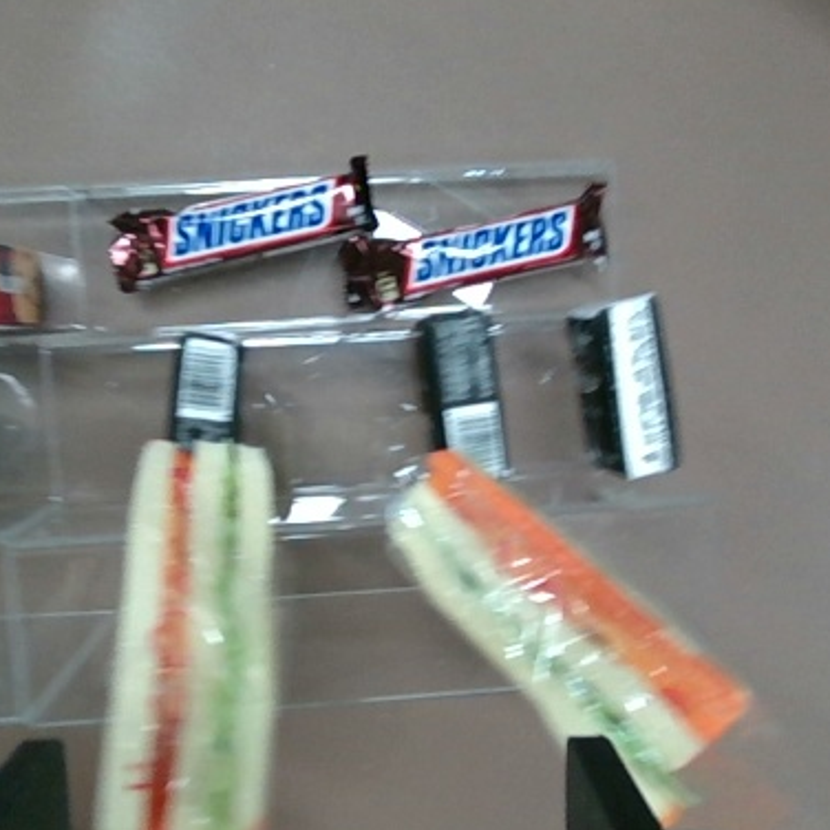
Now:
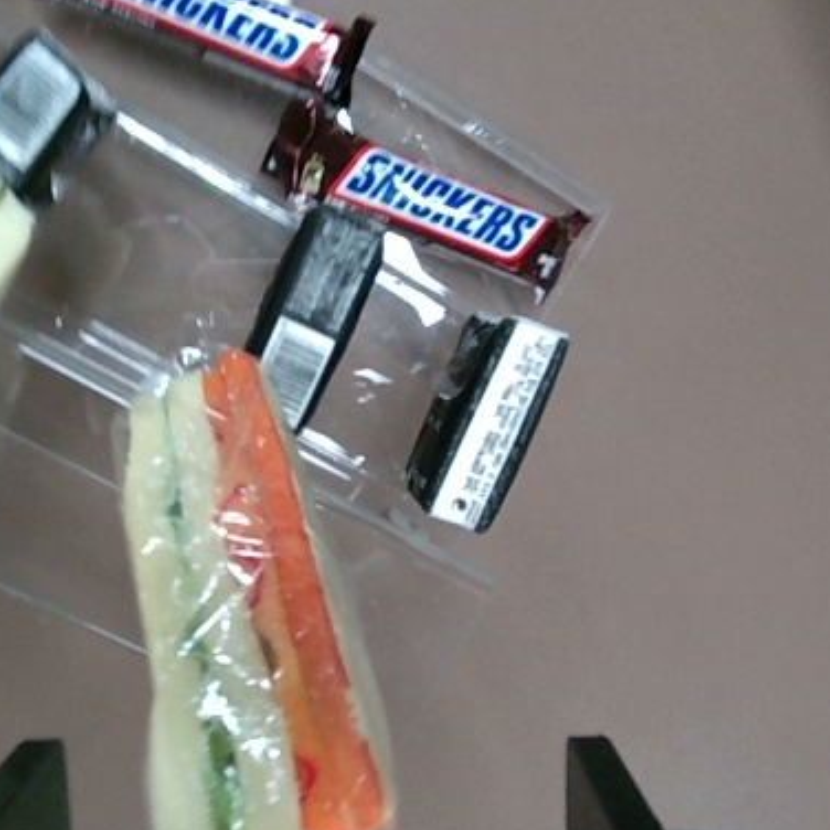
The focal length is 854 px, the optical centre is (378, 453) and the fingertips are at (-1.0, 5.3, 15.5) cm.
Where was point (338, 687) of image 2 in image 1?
[656, 632]
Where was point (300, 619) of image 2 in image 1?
[604, 603]
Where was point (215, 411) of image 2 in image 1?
[452, 501]
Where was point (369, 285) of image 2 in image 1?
[493, 350]
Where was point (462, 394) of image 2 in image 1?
[600, 381]
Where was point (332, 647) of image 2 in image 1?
[637, 609]
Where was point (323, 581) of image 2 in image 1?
[598, 569]
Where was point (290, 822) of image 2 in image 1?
[686, 733]
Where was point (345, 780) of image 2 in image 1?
[702, 687]
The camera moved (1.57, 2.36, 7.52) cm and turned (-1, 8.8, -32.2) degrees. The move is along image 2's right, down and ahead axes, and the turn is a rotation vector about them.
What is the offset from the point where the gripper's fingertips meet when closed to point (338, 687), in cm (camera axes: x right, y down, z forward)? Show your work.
Match in image 1: (656, 632)
Lens distortion: small
Corrected for the turn = (656, 632) rotated by (1, -8.8, 32.2) degrees = (395, 694)
Disparity in x = 395 - 338 = 57 px
Pixels from centre = 395 - 378 = 17 px
Depth = (focal length * move right - pixels from centre * move ahead) / disparity = (854 * 1.57 - 17 * 7.52) / 57 = (1340.78 - 127.84) / 57 = 1212.94 / 57 = 21.3 cm
Right of the camera = (x - centre x) * depth / focal length = (338 - 378) * 21.3 / 854 = -1.0 cm
Down from the camera = (y - centre y) * depth / focal length = (687 - 453) * 21.3 / 854 = 5.8 cm
From the fingertips = (right, down, depth) - fingertips = (-1.0, 5.8, 21.3) - (-1.0, 5.3, 15.5) = (0.0, 0.5, 5.8) cm
Between the fingers? no
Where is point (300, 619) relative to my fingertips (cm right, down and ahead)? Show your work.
Match in image 1: (604, 603)
Lens distortion: small
Corrected for the turn = (604, 603) rotated by (1, -8.8, 32.2) degrees = (367, 645)
Disparity in x = 367 - 300 = 67 px
Pixels from centre = 367 - 378 = -11 px
Depth = (focal length * move right - pixels from centre * move ahead) / disparity = (854 * 1.57 - (-11) * 7.52) / 67 = (1340.78 - (-82.72)) / 67 = 1423.5 / 67 = 21.2 cm
Right of the camera = (x - centre x) * depth / focal length = (300 - 378) * 21.2 / 854 = -1.9 cm
Down from the camera = (y - centre y) * depth / focal length = (619 - 453) * 21.2 / 854 = 4.1 cm
From the fingertips = (right, down, depth) - fingertips = (-1.9, 4.1, 21.2) - (-1.0, 5.3, 15.5) = (-0.9, -1.2, 5.7) cm
Between the fingers? no
